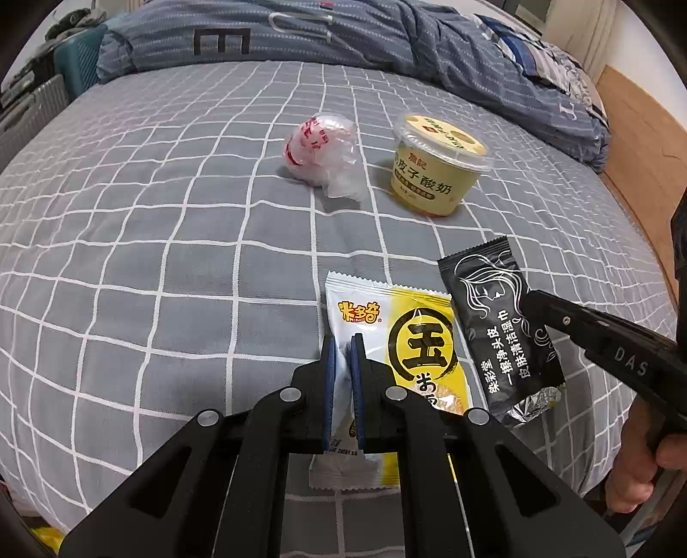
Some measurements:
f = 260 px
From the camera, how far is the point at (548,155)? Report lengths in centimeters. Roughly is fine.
51cm
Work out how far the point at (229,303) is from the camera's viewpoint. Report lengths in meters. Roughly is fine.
0.14m
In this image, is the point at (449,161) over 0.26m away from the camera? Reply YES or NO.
NO
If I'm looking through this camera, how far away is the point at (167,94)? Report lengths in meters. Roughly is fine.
0.30m
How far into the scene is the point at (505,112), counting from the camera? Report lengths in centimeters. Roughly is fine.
55cm
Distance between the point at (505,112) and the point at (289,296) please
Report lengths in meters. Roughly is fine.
0.84m
